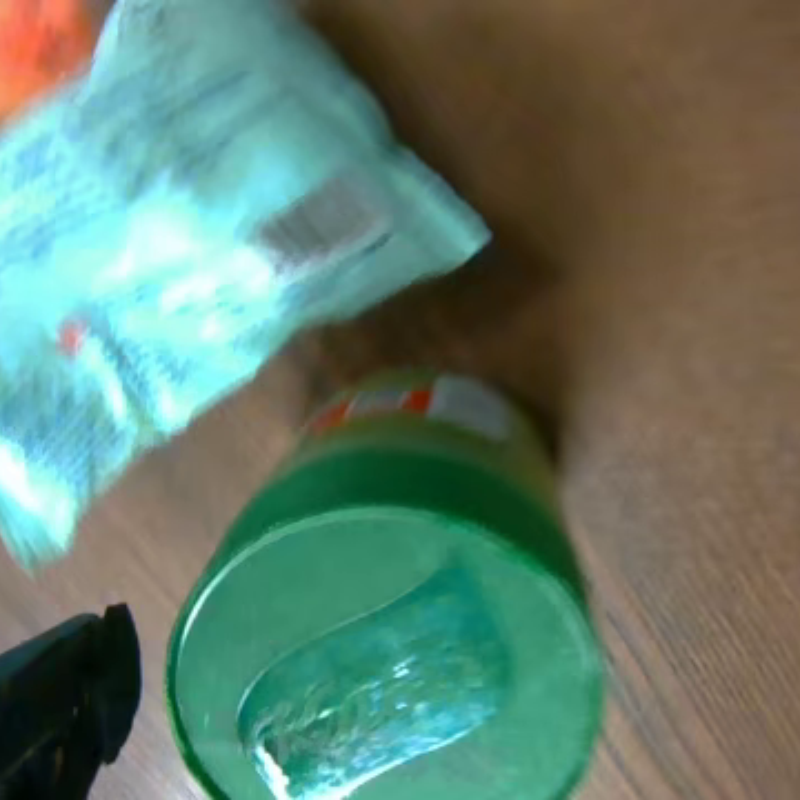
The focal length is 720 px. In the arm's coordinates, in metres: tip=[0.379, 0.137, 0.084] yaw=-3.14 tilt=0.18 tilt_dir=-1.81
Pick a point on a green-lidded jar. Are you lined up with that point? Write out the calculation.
Green-lidded jar: pixel (383, 634)
Where the gripper would land: (472, 629)
Offset right in the picture ≈ -0.012 m
Offset up in the picture ≈ -0.001 m
Picture right, in the arm's axes = (cos(yaw), sin(yaw)) = (cos(-3.14), sin(-3.14)) = (-1.000, -0.002)
Picture up, in the arm's axes = (-sin(yaw), cos(yaw)) = (0.002, -1.000)
Move = offset right * picture right + offset up * picture up = -0.012 * (-1.000, -0.002) + (-0.001) * (0.002, -1.000) = (0.012, 0.001) m
New position = tip + move = (0.379, 0.137) + (0.012, 0.001) = (0.391, 0.138) m
Length of the move = sqrt(0.012^2 + 0.001^2) = 0.012 m
Lined up (within 0.02 m)? 0.012 < 0.02, so yes
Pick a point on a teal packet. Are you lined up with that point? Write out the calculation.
Teal packet: pixel (105, 265)
Where the gripper would land: (472, 629)
Offset right in the picture ≈ -0.068 m
Offset up in the picture ≈ 0.047 m
Picture right, in the arm's axes = (cos(yaw), sin(yaw)) = (cos(-3.14), sin(-3.14)) = (-1.000, -0.002)
Picture up, in the arm's axes = (-sin(yaw), cos(yaw)) = (0.002, -1.000)
Move = offset right * picture right + offset up * picture up = -0.068 * (-1.000, -0.002) + 0.047 * (0.002, -1.000) = (0.068, -0.047) m
New position = tip + move = (0.379, 0.137) + (0.068, -0.047) = (0.447, 0.090) m
Length of the move = sqrt(0.068^2 + (-0.047)^2) = 0.083 m
Lined up (within 0.02 m)? 0.083 >= 0.02, so no
